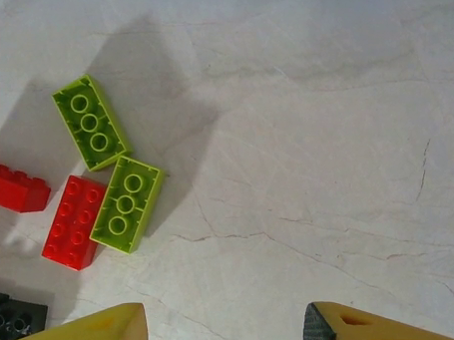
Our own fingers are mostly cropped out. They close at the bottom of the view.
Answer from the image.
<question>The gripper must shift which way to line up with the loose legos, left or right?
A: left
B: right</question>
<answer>A: left</answer>
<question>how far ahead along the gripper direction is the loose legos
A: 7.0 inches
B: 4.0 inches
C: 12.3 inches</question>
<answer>A: 7.0 inches</answer>
